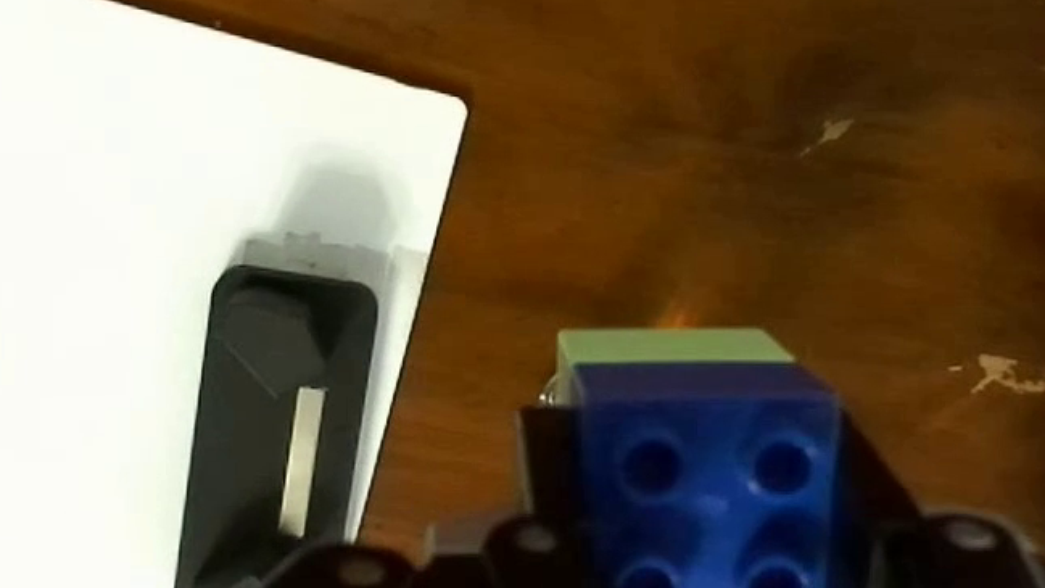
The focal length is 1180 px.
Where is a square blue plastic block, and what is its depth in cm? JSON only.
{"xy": [704, 432], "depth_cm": 14.4}
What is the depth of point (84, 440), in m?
0.452
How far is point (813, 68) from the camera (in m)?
0.448
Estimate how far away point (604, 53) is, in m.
0.440
